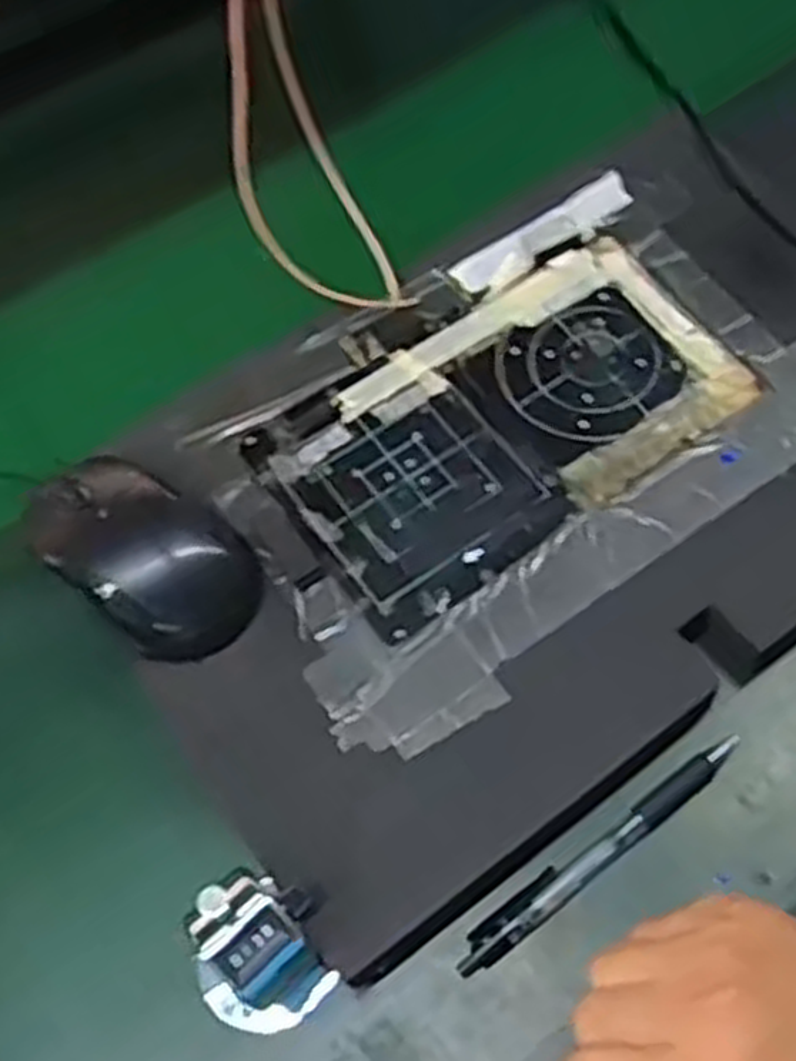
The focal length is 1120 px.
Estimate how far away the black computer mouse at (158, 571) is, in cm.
47.7
